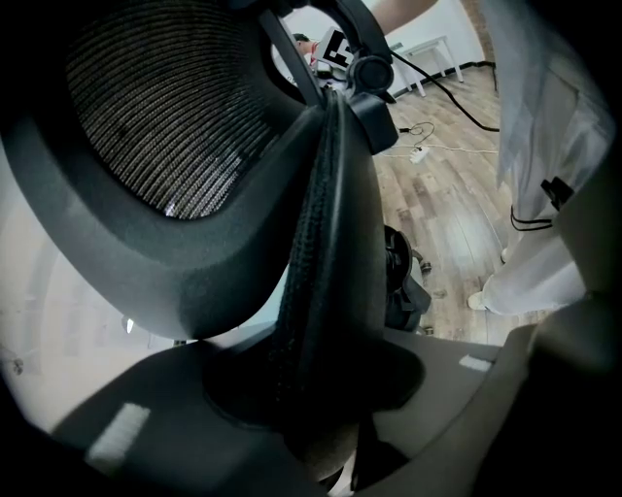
which is deeper pixel x=380, y=163 or pixel x=439, y=254
pixel x=380, y=163
Pixel x=391, y=189 or pixel x=411, y=204, farther from camera?
pixel x=391, y=189
distance camera pixel x=428, y=230
[inches]
34.3 in
How far does pixel x=402, y=210 lie from the point of view of this shot? [inches]
42.1 in
Could you estimate how far pixel x=420, y=151 is from the camera? [inches]
41.5 in
